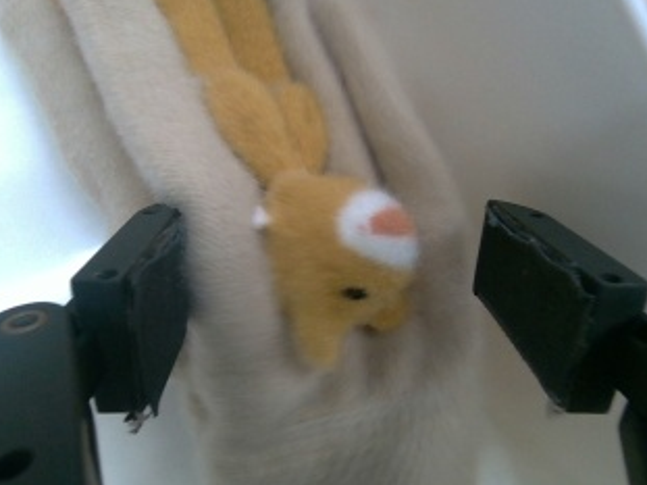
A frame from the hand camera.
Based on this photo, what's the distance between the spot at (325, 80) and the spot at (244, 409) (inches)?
3.8
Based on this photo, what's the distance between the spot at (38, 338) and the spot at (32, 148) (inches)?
3.9
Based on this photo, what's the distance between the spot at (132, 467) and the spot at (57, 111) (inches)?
4.3
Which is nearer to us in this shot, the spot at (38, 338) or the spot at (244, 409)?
spot at (38, 338)
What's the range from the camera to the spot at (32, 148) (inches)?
5.4
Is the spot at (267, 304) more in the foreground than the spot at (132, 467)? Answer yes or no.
Yes.
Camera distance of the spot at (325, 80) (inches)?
5.4
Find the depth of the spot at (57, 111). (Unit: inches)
4.7
